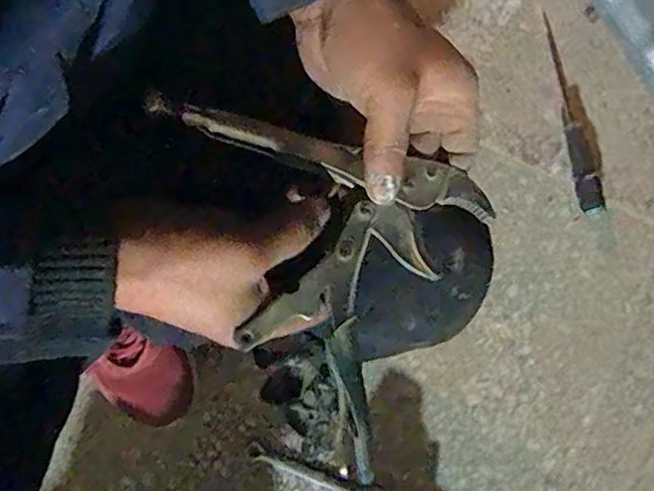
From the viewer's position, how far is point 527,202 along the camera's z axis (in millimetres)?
738

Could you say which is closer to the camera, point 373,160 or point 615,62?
point 373,160

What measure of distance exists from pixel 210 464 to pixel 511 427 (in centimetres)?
34.1

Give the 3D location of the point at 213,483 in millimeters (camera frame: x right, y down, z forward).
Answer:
(-126, 264, 669)

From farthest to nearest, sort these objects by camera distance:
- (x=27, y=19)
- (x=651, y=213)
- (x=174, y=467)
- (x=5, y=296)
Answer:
1. (x=651, y=213)
2. (x=174, y=467)
3. (x=5, y=296)
4. (x=27, y=19)

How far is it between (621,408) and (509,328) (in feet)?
0.51

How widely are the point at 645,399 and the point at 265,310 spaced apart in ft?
1.84

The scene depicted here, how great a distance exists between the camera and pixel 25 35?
8.36 inches

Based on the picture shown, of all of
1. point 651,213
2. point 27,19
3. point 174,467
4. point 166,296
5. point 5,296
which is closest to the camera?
point 27,19

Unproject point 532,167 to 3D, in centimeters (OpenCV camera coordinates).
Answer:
(25.7, -9.7, 74.9)

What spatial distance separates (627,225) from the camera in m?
0.73

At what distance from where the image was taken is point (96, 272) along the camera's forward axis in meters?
0.30

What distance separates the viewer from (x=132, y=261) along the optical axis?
0.30 m

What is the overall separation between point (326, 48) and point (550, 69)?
535 mm

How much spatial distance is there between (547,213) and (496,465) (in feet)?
0.99

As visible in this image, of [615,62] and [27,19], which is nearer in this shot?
[27,19]

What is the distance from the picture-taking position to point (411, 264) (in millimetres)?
364

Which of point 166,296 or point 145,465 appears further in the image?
point 145,465

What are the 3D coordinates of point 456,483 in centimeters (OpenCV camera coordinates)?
(14.4, 26.5, 67.0)

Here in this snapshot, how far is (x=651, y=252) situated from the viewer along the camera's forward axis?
725mm

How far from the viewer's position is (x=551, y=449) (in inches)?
26.68

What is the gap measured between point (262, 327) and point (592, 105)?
23.97 inches

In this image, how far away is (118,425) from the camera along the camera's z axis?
672mm
